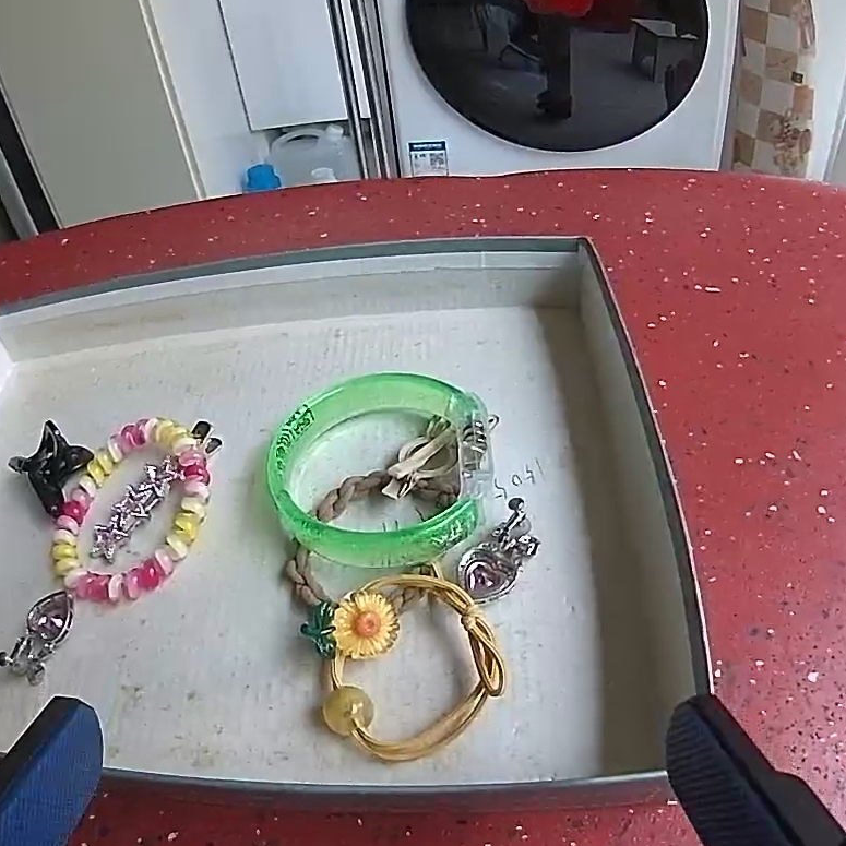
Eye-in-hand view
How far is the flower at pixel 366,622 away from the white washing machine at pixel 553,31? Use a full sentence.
The segment joining the flower at pixel 366,622 and the white washing machine at pixel 553,31 has a length of 1.079 m.
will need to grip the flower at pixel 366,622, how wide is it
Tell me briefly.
In reality, the flower at pixel 366,622 is 0.018 m wide.
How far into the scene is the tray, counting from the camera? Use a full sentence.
The distance from the camera to the tray is 0.194 m.
